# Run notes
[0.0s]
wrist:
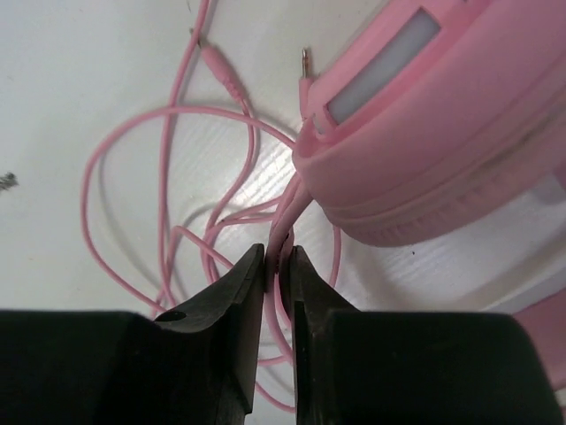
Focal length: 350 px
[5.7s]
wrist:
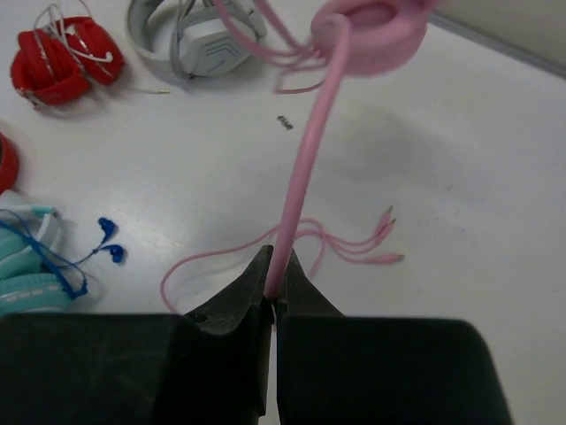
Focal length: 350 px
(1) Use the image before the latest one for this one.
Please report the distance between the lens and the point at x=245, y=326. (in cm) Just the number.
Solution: 8.6
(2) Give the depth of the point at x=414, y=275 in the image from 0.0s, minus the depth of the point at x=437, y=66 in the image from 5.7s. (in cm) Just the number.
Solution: -38.0
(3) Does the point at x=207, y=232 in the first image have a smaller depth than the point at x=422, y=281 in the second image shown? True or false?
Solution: True
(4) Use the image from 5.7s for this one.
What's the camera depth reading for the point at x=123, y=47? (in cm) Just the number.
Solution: 54.7
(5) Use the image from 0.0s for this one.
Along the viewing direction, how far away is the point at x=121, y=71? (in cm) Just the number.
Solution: 21.3
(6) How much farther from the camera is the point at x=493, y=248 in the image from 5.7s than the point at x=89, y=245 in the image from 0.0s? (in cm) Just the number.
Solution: 22.3
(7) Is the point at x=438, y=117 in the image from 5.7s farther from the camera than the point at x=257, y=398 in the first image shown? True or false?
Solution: True
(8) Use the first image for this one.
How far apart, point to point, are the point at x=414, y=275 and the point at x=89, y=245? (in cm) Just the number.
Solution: 23.4
